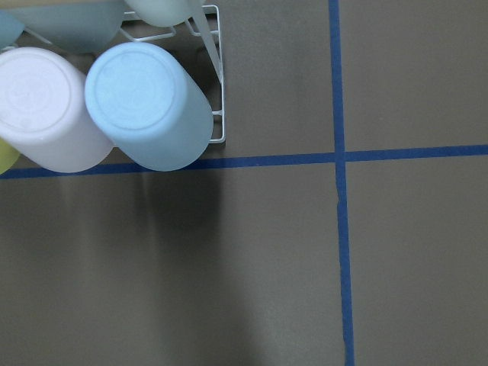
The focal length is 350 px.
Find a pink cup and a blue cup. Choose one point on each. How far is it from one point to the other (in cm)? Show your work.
Pink cup: at (46, 106), depth ≈ 19.8 cm
Blue cup: at (149, 106), depth ≈ 19.2 cm
Gap across the image ≈ 5.9 cm
Depth gap = 19.8 − 19.2 = 0.6 cm
Total distance = √(gap across the image² + depth gap²) = √(5.9² + 0.6²) = 5.9 cm
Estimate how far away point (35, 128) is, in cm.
19.7
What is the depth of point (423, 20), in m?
0.346
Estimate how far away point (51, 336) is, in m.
0.357
